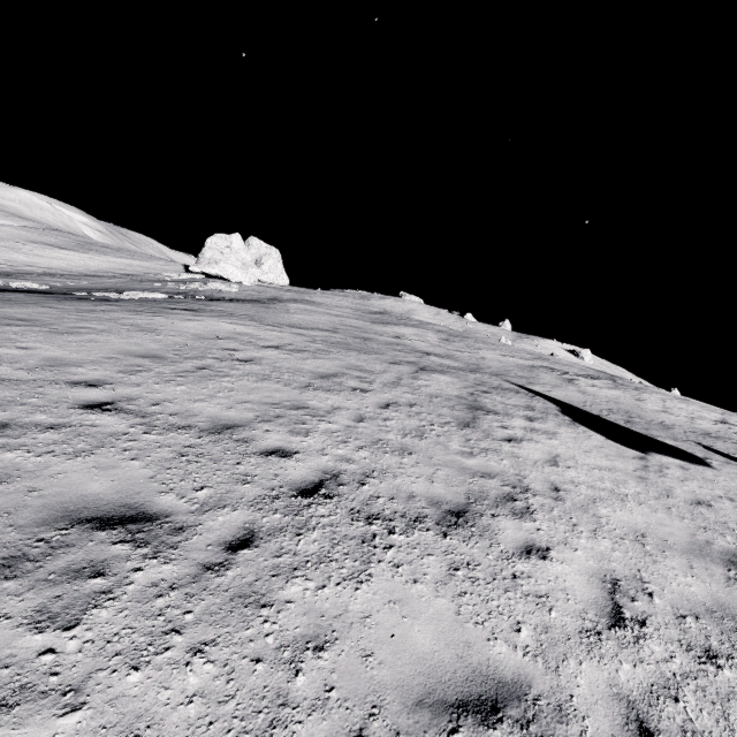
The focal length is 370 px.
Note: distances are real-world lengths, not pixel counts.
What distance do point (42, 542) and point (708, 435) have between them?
799 inches

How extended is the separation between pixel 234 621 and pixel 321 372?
25.5ft

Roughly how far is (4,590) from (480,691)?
13.7ft

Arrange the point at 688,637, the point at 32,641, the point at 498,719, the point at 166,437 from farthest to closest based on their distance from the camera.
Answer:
1. the point at 166,437
2. the point at 688,637
3. the point at 498,719
4. the point at 32,641

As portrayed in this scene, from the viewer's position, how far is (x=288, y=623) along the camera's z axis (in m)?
3.42

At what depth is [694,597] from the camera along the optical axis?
200 inches

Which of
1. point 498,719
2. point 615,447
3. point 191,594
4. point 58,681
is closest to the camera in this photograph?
point 58,681

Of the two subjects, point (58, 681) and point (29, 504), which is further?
point (29, 504)

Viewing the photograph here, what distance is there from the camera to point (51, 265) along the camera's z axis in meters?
35.5

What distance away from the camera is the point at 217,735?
254 centimetres

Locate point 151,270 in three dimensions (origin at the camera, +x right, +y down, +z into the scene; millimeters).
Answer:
(-24888, -11289, 42250)

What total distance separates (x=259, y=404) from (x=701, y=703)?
736cm

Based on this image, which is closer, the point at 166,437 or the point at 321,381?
the point at 166,437

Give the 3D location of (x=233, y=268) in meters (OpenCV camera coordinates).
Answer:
(-14.86, -10.94, 40.47)

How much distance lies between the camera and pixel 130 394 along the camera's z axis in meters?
7.00

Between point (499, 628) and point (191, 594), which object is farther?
point (499, 628)

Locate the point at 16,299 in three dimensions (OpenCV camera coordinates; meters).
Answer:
(-11.97, -2.33, 12.54)

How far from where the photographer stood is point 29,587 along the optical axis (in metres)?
3.19

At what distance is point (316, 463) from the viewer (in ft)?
20.0

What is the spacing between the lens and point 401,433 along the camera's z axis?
7.97 metres

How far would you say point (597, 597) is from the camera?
4.65 m

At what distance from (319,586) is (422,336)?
20372 millimetres

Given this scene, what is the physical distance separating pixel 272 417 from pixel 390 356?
8512 millimetres
